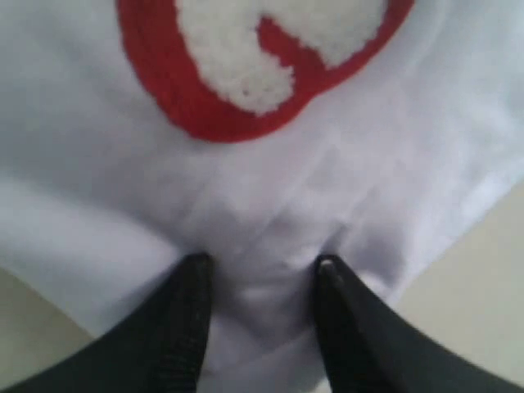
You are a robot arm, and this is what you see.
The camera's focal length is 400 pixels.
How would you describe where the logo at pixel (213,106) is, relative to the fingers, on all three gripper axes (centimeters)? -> 1.2 cm left, then 5.6 cm up, then 1.4 cm back
